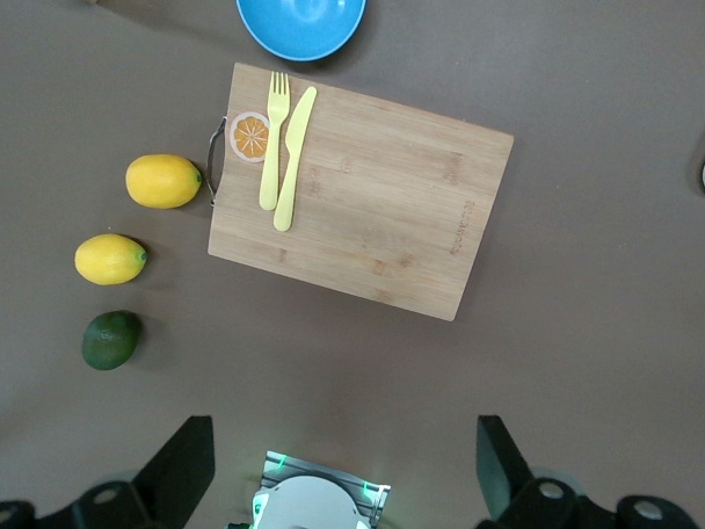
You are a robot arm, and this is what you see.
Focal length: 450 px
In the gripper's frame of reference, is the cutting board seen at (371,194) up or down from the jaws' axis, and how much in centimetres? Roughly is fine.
10 up

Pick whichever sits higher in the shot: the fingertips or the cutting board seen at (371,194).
the cutting board seen at (371,194)

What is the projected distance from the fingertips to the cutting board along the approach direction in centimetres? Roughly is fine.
38

